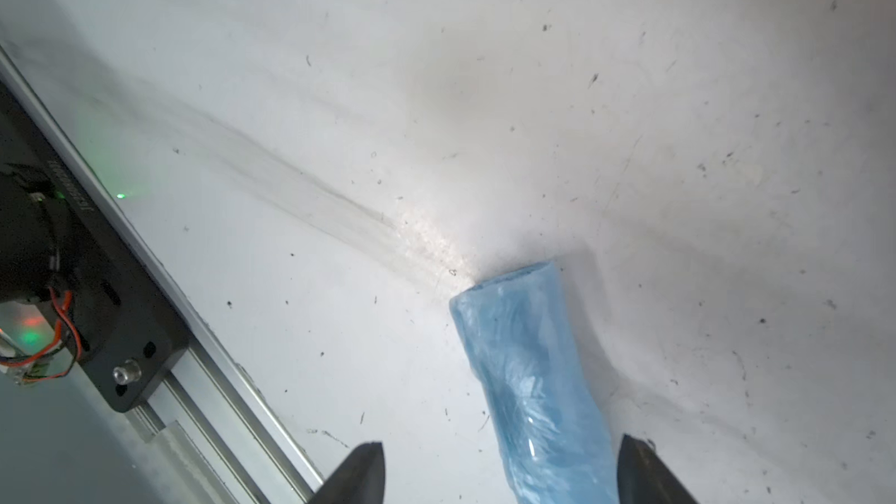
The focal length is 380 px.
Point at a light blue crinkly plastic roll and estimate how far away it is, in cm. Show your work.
Location: (510, 315)
Edges: (499, 449), (602, 417)
Span in pixels = √((602 - 499)² + (449 - 417)²) = 108 px
Physical span ≈ 3.5 cm
Depth = focal length × physical span / span in pixels = 380 × 3.5 / 108 = 12.3 cm
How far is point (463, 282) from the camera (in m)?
0.152
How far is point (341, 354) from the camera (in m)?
0.173
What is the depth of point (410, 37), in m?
0.144
